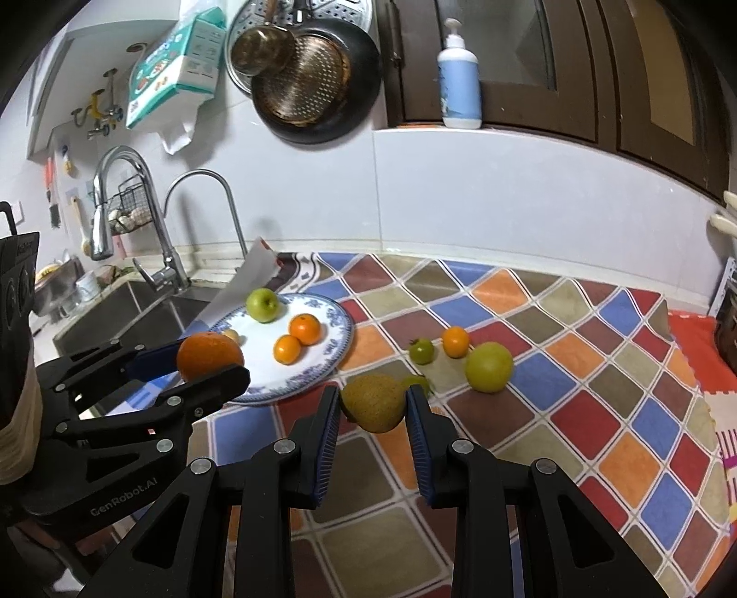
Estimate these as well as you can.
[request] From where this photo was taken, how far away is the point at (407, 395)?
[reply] approx. 11.1 cm
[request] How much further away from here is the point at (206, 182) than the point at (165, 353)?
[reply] approx. 36.5 cm
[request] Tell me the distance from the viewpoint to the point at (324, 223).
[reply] approx. 48.3 cm
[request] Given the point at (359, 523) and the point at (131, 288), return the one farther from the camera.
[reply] the point at (131, 288)
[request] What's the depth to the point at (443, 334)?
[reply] approx. 31.7 cm
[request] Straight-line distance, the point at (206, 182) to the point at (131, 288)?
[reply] approx. 48.9 cm
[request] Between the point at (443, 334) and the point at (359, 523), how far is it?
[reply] approx. 21.8 cm
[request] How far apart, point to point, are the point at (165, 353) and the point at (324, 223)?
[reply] approx. 39.5 cm
